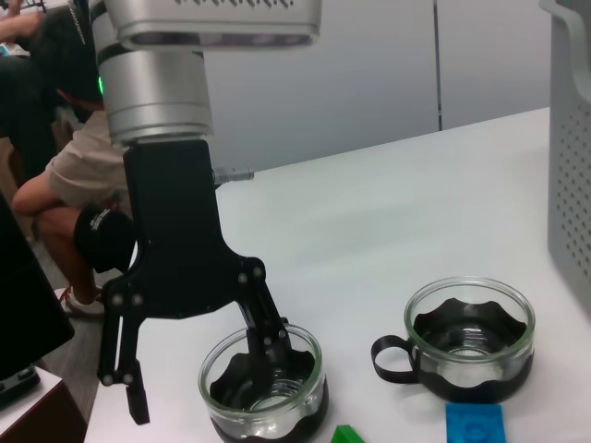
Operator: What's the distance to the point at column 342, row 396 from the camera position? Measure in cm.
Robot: 36.7
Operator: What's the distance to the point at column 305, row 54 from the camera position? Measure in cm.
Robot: 72.5
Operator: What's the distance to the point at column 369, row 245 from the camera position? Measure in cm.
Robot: 50.2
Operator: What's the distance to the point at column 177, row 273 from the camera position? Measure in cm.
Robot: 28.2
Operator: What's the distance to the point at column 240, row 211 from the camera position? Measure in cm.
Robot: 60.3
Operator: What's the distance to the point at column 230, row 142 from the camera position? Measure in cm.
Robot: 79.1
